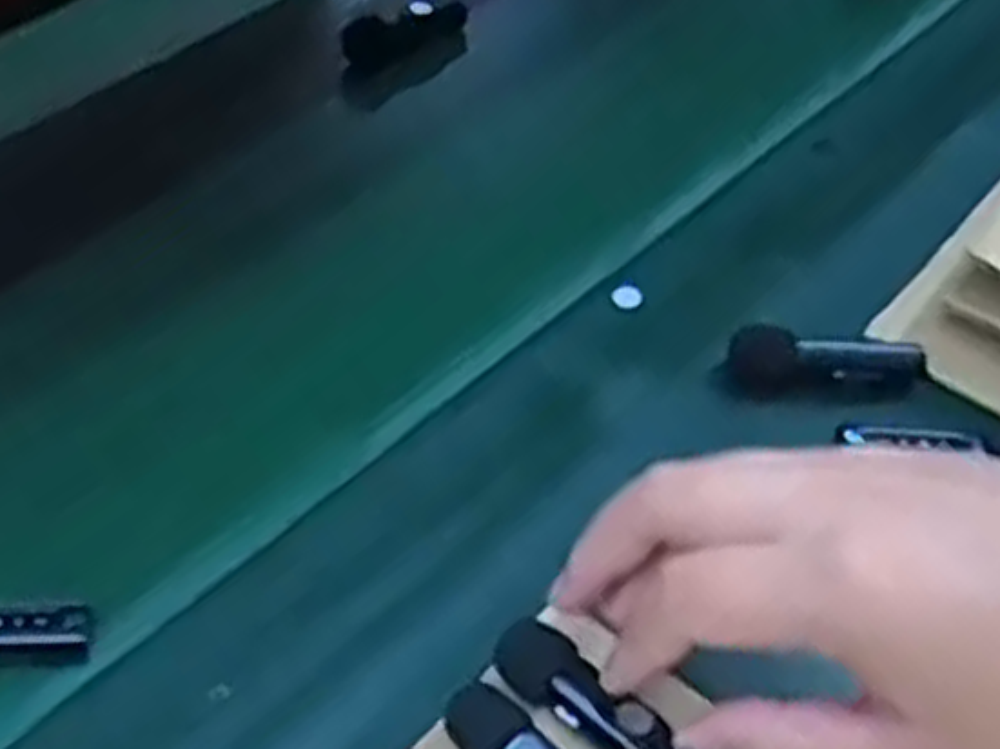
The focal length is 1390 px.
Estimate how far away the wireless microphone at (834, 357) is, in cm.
47.0
